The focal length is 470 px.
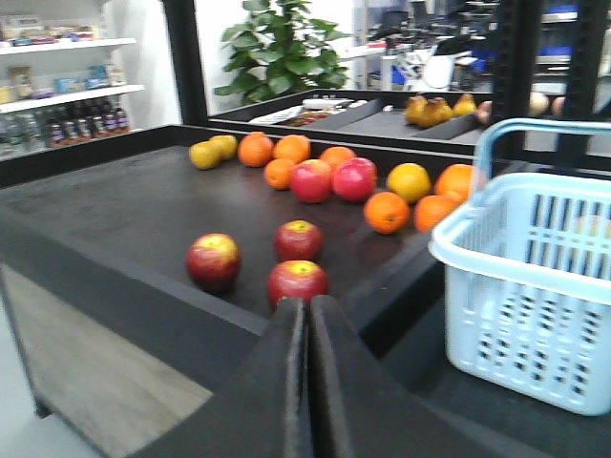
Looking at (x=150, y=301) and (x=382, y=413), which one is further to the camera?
(x=150, y=301)

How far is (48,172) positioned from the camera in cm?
136.2

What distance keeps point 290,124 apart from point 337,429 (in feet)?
5.608

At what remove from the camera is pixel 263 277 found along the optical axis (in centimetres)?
72.6

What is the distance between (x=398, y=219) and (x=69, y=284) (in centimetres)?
55.0

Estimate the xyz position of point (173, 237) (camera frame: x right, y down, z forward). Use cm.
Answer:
(-24.5, 4.2, 89.9)

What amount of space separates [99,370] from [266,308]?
54.2 centimetres

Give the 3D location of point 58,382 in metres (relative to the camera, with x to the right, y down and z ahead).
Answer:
(-0.616, 0.423, 1.207)

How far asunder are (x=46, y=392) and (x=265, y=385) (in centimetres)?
149.9

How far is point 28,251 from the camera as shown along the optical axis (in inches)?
32.75

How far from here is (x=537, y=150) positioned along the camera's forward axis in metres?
1.035

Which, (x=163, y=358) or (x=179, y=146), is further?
(x=179, y=146)

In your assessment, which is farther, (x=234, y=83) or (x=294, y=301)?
(x=234, y=83)

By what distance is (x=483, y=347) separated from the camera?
0.469 m

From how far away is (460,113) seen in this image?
65.62 inches

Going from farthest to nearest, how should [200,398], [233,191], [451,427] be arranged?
[233,191] > [200,398] > [451,427]

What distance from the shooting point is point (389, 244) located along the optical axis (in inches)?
31.73

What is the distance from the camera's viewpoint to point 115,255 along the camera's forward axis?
67.6cm

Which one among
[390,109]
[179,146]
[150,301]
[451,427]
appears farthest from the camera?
[390,109]

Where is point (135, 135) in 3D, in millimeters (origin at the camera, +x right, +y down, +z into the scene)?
(-547, -262, 1552)

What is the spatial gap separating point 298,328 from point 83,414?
1.272m

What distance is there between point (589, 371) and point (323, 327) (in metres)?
0.413

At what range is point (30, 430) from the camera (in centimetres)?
138.1
